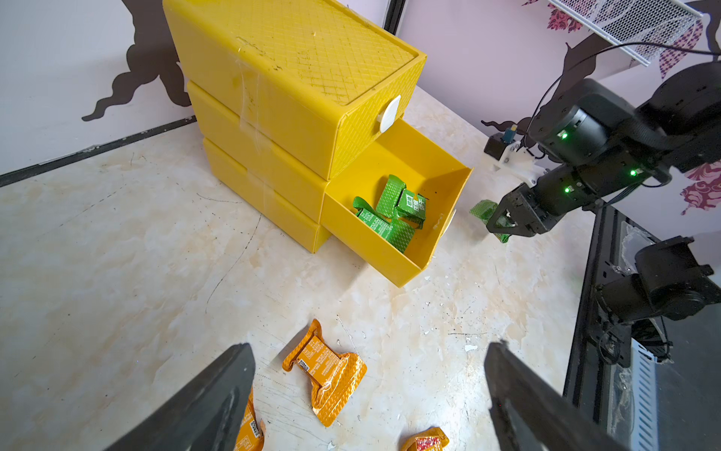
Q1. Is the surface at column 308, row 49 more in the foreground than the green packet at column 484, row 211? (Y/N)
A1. Y

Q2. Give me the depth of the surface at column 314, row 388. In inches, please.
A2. ~11 in

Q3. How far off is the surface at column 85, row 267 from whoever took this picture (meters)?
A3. ~0.29 m

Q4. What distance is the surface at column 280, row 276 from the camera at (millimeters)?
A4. ~339 mm

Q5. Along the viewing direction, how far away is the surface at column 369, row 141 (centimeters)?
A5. ~29 cm

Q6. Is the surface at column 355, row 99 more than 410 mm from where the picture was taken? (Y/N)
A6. N

